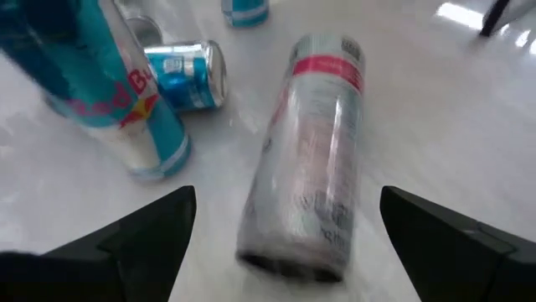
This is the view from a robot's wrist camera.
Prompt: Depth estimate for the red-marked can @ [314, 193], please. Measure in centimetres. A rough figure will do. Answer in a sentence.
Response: The red-marked can @ [314, 193] sits 12 centimetres from the camera.

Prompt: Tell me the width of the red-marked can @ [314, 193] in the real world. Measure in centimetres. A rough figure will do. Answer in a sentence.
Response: The red-marked can @ [314, 193] is approximately 5 centimetres in width.

